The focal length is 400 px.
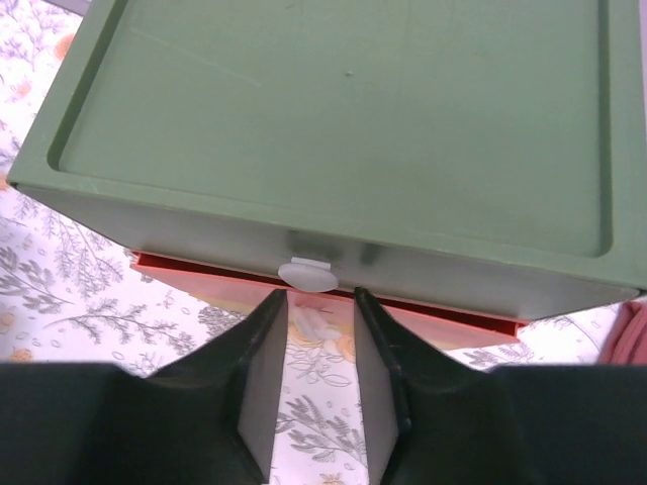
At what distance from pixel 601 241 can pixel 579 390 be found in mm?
91

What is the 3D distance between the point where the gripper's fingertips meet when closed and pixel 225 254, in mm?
39

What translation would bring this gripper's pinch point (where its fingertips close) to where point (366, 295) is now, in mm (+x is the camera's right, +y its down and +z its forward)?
(16, -3, -16)

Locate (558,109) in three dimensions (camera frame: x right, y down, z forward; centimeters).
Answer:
(6.9, -4.1, 11.6)

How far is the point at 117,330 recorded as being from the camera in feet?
1.068

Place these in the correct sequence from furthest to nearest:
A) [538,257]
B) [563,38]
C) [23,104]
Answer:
[23,104] > [563,38] > [538,257]

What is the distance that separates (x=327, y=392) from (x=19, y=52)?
18.74 inches

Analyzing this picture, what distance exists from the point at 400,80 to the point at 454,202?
43 millimetres

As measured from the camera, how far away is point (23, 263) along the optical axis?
1.141ft

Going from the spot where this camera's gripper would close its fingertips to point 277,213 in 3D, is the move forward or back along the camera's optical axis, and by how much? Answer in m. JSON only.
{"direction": "back", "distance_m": 0.039}

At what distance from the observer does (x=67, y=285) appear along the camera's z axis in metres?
0.340

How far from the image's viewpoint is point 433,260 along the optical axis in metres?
0.111

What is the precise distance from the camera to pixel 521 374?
0.033 meters

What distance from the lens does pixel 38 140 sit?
11.9 centimetres

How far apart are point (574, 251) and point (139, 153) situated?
0.415ft

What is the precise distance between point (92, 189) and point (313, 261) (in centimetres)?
6.9

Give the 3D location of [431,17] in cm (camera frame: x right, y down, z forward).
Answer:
(3.5, -7.6, 13.0)

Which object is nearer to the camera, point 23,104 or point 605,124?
point 605,124

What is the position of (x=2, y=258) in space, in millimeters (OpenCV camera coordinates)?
(-287, 10, 351)

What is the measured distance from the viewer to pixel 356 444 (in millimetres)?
291

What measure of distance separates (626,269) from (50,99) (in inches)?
6.88

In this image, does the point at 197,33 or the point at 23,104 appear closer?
the point at 197,33

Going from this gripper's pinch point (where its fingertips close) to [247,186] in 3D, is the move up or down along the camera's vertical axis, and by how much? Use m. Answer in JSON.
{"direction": "up", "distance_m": 0.037}

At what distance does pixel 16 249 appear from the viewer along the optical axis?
1.157ft

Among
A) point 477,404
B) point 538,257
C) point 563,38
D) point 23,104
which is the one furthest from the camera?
point 23,104

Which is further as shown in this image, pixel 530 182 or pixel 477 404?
pixel 530 182

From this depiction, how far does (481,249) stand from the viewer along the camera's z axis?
10.4 centimetres
